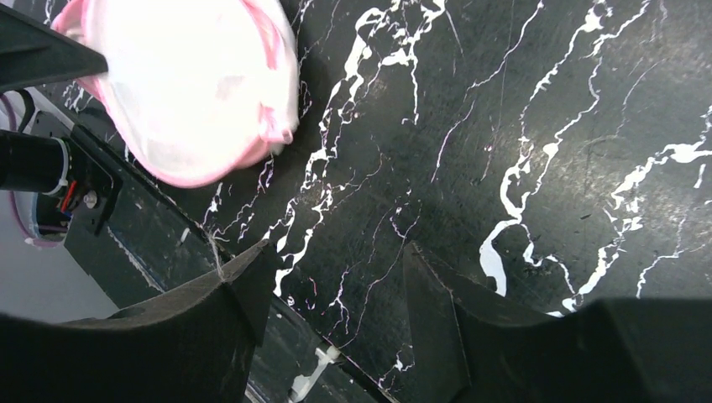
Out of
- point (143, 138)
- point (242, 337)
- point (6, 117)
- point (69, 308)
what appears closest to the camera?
point (242, 337)

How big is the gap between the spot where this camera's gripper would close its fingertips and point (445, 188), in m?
0.099

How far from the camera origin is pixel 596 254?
0.603 ft

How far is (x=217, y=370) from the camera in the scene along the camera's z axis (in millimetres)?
83

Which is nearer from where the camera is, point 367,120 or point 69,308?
point 367,120

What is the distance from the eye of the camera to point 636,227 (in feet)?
0.580

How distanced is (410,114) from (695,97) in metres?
0.140

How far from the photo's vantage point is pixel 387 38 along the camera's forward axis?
0.801 feet

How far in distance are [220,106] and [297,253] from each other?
0.115 metres

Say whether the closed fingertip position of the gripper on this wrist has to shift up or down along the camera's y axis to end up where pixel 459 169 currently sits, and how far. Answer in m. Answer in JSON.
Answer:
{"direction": "up", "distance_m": 0.039}

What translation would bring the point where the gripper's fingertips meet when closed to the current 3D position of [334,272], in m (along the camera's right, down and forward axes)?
(-0.007, 0.029, 0.103)

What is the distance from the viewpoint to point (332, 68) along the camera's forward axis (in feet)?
0.863

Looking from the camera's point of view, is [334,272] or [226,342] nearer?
[226,342]

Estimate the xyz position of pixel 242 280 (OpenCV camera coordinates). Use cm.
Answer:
(-3.2, 2.1, 10.1)

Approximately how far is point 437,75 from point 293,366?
8.84 inches

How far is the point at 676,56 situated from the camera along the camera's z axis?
0.570ft

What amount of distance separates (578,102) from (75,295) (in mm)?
502

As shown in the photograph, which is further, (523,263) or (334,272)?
(334,272)

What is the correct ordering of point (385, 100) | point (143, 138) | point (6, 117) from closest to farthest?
point (385, 100)
point (143, 138)
point (6, 117)

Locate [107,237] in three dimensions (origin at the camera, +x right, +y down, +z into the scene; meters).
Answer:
(-0.262, 0.033, 0.378)

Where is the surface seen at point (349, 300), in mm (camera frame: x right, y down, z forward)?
(-5, 64, 245)

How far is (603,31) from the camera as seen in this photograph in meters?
0.188

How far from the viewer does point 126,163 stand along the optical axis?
0.376 metres

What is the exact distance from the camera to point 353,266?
246mm

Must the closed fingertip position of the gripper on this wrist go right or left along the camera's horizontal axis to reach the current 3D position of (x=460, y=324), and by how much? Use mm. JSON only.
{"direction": "right", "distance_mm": 28}

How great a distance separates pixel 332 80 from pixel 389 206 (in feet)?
0.333

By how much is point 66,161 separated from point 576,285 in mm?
481
